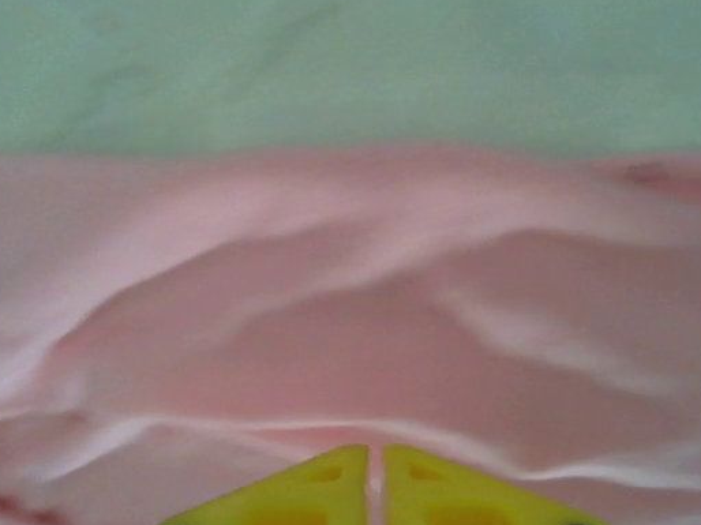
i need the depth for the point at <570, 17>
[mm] Approximately 110 millimetres.
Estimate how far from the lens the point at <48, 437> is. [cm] Looks like 17.2 centimetres.
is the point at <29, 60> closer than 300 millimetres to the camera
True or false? true
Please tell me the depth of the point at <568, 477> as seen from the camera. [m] Depth: 0.119 metres.
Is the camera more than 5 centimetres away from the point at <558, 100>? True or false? true
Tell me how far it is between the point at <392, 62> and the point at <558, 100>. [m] Straight line: 0.038 metres.
